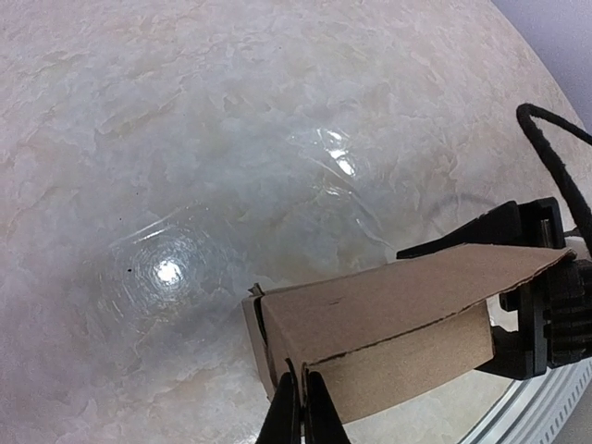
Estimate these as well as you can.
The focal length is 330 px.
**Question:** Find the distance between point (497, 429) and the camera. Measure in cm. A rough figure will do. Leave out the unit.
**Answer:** 23

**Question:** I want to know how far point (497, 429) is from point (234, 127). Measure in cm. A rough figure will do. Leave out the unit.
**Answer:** 37

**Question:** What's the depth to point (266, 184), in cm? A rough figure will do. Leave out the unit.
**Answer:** 24

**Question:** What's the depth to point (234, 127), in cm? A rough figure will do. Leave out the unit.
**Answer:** 25

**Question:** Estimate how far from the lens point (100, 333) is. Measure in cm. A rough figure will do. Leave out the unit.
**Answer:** 19

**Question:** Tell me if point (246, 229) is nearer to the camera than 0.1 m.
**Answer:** No

